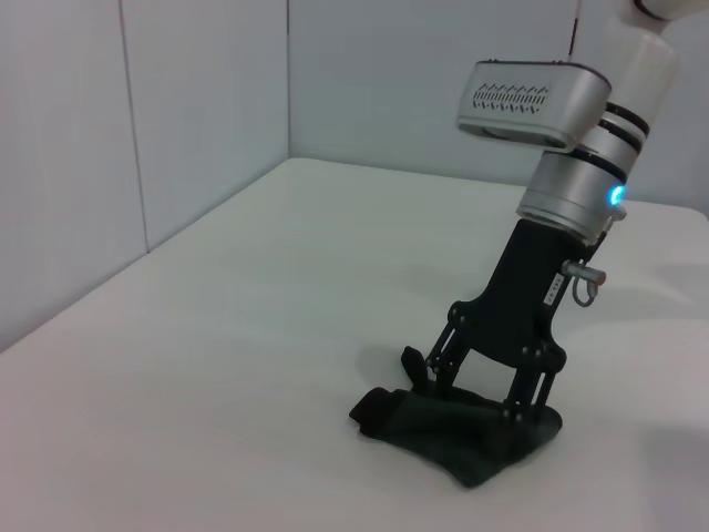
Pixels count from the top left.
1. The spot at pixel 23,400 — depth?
505mm
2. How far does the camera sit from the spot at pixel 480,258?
751mm
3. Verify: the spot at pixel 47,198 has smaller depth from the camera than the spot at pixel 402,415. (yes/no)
No
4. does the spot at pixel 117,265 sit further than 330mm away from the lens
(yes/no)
Yes
